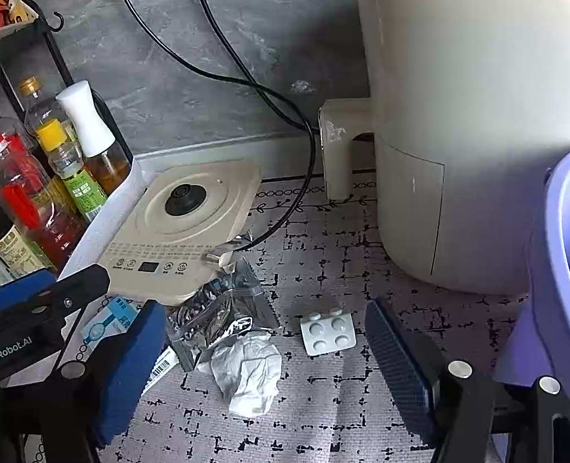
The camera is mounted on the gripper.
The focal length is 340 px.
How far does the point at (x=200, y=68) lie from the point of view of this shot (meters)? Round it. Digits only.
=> 0.39
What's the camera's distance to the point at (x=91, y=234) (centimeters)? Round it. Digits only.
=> 41
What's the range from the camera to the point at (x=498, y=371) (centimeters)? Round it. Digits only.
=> 19
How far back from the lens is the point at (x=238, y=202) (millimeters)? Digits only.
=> 396
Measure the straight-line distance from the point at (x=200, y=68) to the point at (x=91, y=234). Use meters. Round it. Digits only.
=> 0.26
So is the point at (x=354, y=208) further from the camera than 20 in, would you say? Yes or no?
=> no
